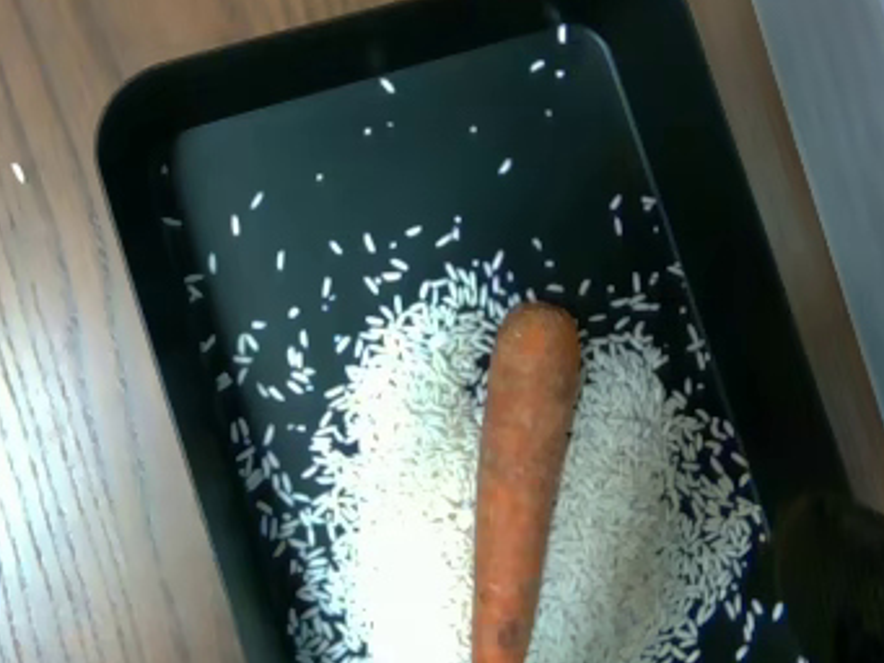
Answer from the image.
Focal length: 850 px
Prompt: I want a half-size crop that excludes the part of the black tray at (x=265, y=112). Which half do I discard, left or right?
Response: left

Prompt: To extend this photo's scene beyond the gripper, continuing away from the carrot, should I add canvas on the right or left edge?
Response: left

